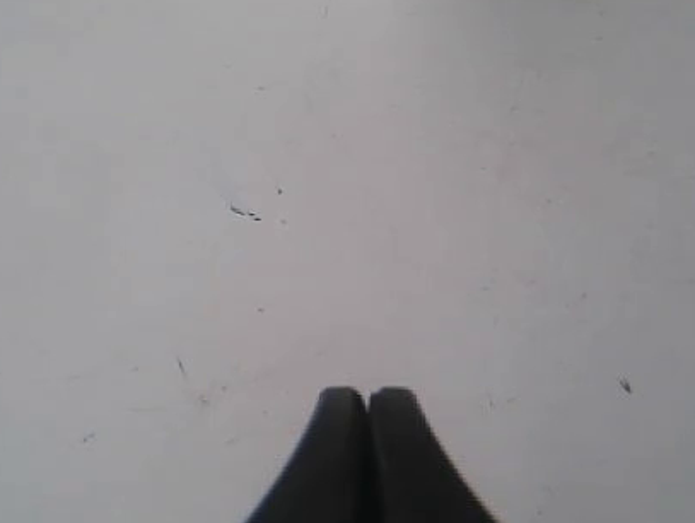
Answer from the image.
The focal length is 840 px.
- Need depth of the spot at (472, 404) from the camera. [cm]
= 25.4
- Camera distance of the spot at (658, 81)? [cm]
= 35.2
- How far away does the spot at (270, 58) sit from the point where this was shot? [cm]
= 38.8
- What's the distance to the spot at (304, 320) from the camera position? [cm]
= 28.2
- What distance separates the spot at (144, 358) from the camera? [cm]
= 27.7
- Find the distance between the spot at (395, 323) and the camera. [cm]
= 27.8
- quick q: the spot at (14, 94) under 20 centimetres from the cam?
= no
